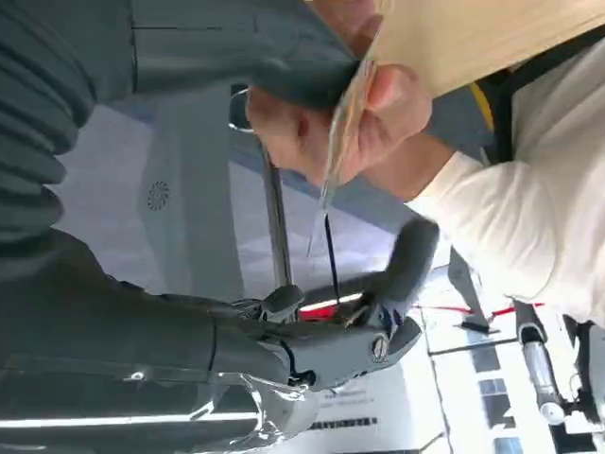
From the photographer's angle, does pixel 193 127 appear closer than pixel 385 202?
Yes

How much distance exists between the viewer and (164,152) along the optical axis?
125.6 cm

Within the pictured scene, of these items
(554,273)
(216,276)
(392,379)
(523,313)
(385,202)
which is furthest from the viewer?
(392,379)

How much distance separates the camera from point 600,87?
1.818 feet

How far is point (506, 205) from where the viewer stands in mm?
543

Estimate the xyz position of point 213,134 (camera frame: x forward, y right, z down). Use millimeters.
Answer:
(1343, -284, -296)

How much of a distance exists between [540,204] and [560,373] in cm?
133.2

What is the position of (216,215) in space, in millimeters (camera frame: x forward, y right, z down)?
(1248, -252, -35)

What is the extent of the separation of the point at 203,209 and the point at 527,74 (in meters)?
0.895

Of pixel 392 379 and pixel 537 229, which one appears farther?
pixel 392 379

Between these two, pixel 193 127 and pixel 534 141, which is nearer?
pixel 534 141

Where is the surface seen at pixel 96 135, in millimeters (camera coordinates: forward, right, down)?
(1845, -887, -396)

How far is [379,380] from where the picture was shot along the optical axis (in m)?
5.242

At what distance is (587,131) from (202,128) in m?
1.053

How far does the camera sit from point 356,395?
5330mm

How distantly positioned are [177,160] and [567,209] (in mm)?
998

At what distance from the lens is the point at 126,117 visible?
1752 millimetres

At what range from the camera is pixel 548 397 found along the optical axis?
1.462 m

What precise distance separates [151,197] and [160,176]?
69 mm

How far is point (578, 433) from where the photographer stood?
13.834 ft

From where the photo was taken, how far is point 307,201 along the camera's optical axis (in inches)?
116.10

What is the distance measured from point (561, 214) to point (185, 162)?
3.223ft

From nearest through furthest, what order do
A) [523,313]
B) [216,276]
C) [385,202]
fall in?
[216,276] → [523,313] → [385,202]
